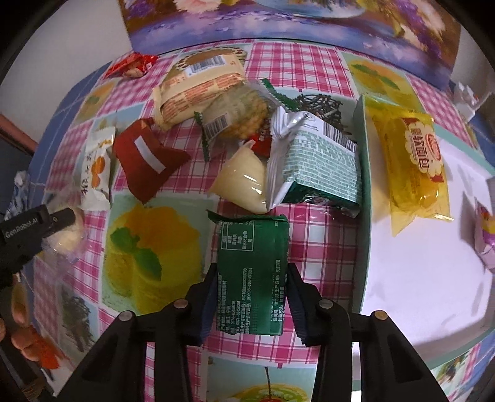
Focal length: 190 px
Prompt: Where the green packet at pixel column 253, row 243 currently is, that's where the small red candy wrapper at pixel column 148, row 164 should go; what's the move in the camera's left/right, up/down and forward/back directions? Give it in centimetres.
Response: right by 8.4, then down by 5.8, then back by 2.7

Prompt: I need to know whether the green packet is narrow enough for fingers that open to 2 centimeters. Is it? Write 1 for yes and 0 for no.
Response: 0

